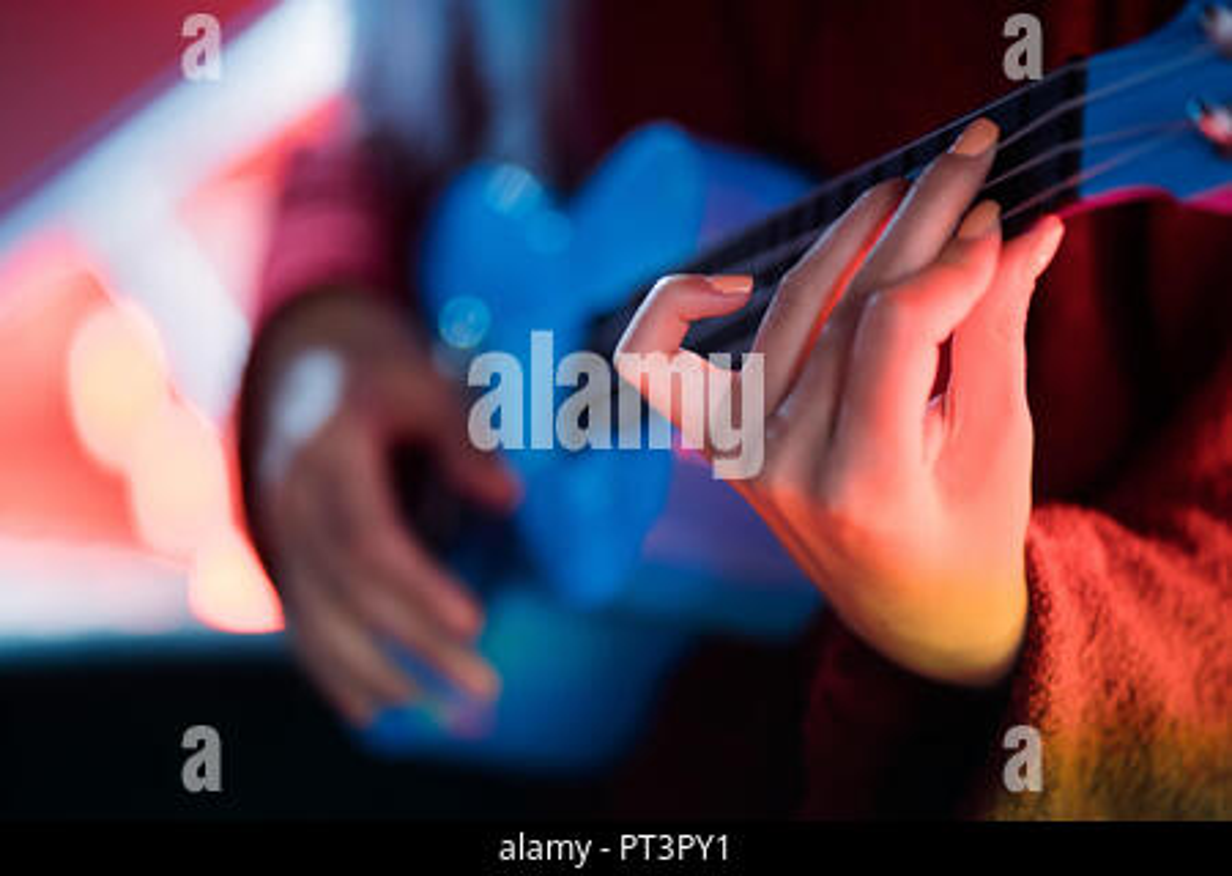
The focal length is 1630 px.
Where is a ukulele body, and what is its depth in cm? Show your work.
Location: (589, 505)
Edges: (573, 767), (628, 138)
Size in the image = √((628 − 573)² + (767 − 138)²) = 631 px
Real size ≈ 24.9 cm
Depth = focal length × real size ÷ size in the image = 1630 × 24.9 ÷ 631 = 64.3 cm
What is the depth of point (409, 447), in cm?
73.6
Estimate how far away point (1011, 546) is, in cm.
40.1
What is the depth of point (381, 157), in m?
0.819
